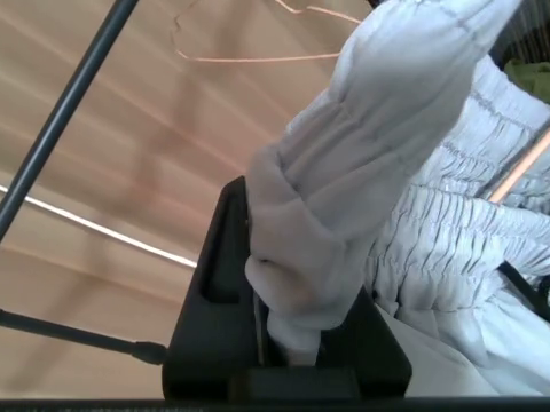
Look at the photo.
The range from the camera to the spot at 2,97 is 57.4 cm.
The distance from the camera to the spot at 138,253 minus the distance to the spot at 20,40 comes out to 22.8 cm.
Given the spot at 232,39 and the spot at 15,310, the farther one from the lens is the spot at 232,39.
The straight-line distance between the spot at 2,97 and the spot at 232,39 is 47.1 cm.
In this image, the depth of the spot at 177,293 is roughly 92.1 cm.
